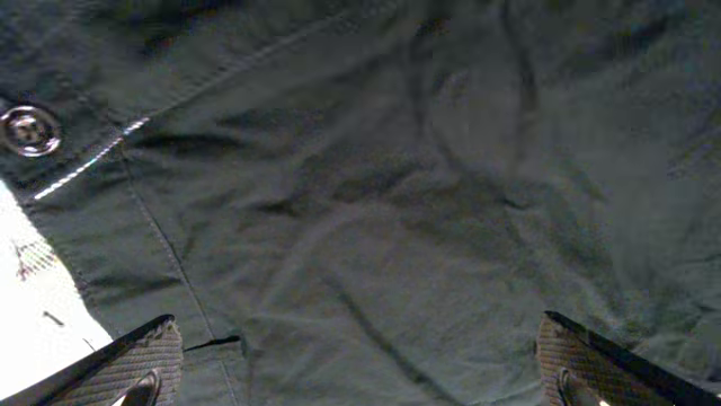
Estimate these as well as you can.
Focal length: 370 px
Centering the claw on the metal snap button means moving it 115 mm to the left and 42 mm up.
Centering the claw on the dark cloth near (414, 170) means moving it 23 mm to the right and 15 mm up.
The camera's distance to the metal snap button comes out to 126 mm.
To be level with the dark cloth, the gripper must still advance 79 mm.
